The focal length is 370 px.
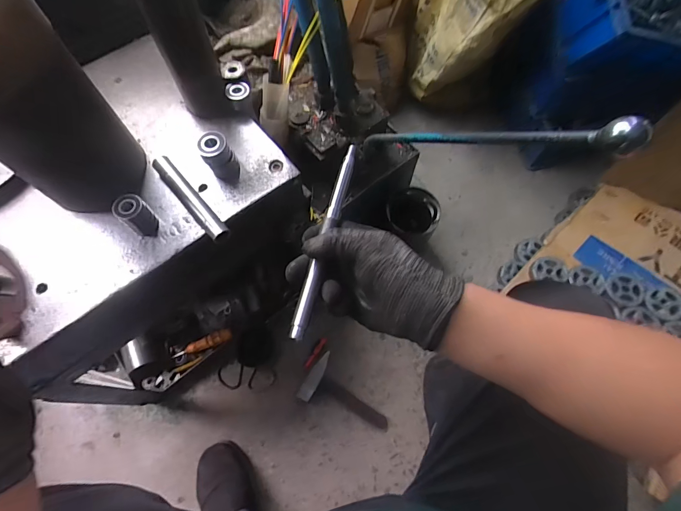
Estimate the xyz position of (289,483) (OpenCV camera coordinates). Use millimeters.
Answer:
(-106, 474, 762)

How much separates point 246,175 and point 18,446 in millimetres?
366

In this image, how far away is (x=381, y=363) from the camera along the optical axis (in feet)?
2.711

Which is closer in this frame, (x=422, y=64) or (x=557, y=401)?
(x=557, y=401)

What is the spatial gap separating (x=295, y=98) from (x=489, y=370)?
58.5cm

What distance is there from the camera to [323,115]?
0.660 m

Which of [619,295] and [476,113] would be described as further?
[476,113]

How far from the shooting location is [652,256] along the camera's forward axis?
0.894 m

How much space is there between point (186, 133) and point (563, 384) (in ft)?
1.864

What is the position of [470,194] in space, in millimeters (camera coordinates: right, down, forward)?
(358, -166, 1007)

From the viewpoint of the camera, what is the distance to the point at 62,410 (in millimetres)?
807

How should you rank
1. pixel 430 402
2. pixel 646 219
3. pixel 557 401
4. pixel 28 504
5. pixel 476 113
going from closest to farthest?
pixel 28 504, pixel 557 401, pixel 430 402, pixel 646 219, pixel 476 113

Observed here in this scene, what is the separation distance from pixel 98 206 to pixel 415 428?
725 millimetres

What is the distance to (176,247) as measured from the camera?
1.531ft

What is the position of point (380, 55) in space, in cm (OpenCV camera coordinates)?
(11.0, -54.5, 100.2)

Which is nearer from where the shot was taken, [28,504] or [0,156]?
[28,504]

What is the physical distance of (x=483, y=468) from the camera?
0.403 m

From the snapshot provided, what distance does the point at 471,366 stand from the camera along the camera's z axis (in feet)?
1.024

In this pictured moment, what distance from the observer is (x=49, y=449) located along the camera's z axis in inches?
30.50

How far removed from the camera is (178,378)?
81.0cm

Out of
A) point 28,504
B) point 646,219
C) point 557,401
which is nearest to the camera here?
point 28,504

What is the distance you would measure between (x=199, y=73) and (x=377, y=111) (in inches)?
12.60

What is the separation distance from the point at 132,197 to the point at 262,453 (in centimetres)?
60.1
